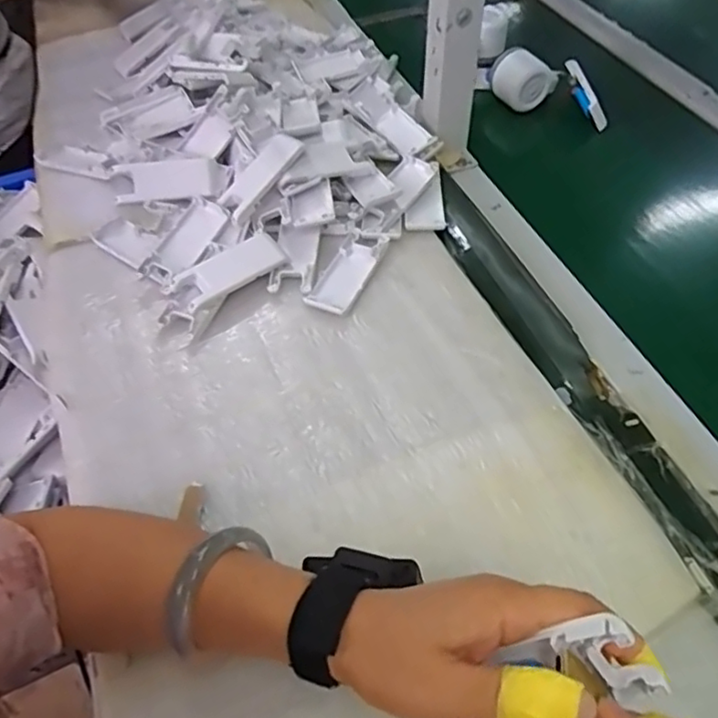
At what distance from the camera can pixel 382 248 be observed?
56.8 cm

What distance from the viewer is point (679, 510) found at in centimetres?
41.6

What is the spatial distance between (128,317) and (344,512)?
258 mm

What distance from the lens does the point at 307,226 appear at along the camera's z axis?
1.847ft

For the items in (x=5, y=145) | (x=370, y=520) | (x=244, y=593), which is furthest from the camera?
(x=5, y=145)

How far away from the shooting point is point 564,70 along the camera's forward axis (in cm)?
74.7

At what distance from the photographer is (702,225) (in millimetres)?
717

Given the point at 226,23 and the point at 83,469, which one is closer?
the point at 83,469

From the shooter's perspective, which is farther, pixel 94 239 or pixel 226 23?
pixel 226 23

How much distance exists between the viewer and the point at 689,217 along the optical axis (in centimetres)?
72.5

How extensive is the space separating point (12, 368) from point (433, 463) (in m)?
0.39

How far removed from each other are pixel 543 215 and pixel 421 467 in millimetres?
480

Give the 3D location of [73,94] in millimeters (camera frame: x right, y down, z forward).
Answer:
(-363, -336, 773)

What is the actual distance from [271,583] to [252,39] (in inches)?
25.44

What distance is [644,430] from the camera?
45.1cm

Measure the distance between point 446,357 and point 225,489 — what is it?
7.79 inches

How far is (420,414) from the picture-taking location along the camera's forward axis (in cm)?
45.6

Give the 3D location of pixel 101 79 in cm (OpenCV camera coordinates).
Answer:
(-33.2, -36.1, 78.4)

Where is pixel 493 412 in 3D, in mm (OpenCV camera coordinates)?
(100, 40, 452)

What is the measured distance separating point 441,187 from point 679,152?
1.046 ft

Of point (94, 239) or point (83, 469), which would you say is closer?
point (83, 469)

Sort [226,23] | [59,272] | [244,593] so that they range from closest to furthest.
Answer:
[244,593] → [59,272] → [226,23]

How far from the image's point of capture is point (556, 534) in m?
0.40
